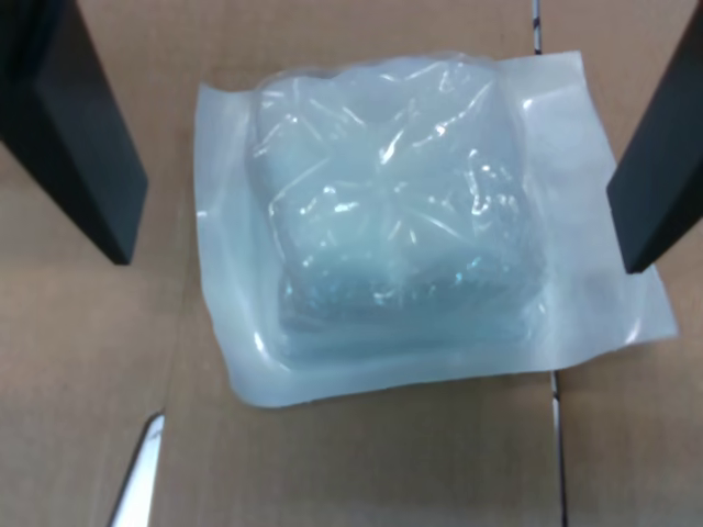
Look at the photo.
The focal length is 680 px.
Work out how far the surface at (579, 99) is from the wrapper located at (423, 231).
A. 59 millimetres
B. 29 millimetres
A
Work out how far the surface at (443, 93) is from the surface at (647, 57).
A. 64 millimetres
B. 30 millimetres
C. 7 millimetres
D. 15 millimetres
A
Work out how far the surface at (449, 75) is from the surface at (275, 352).
A. 64 millimetres
B. 32 millimetres
A
Work out how far the surface at (549, 337) is from the surface at (602, 198).
A. 68 millimetres
B. 33 millimetres
B
How far away from the viewer does the wrapper located at (423, 231) sit?
A. 119 millimetres
B. 70 millimetres
A
